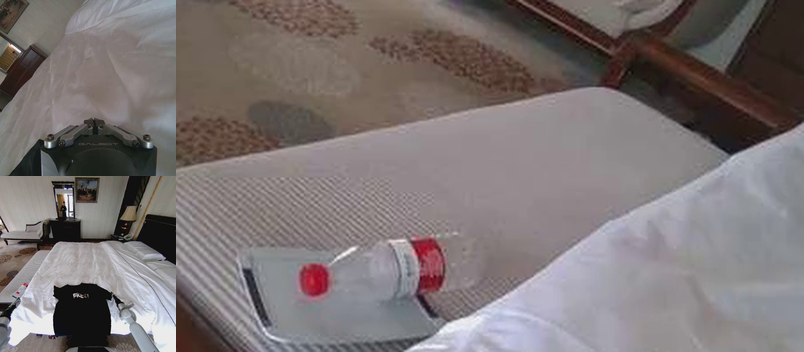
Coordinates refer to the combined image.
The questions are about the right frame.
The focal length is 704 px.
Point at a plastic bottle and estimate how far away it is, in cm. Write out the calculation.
Pixel: (387, 269)
Edge pixels: (387, 240), (394, 298)
Apparent size = √((394 - 387)² + (298 - 240)²) = 58 px
Actual size ≈ 6.1 cm
Depth = focal length × actual size / apparent size = 704 × 6.1 / 58 = 74.0 cm
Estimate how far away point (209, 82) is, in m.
1.997
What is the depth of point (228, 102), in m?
1.938
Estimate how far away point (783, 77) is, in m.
2.968
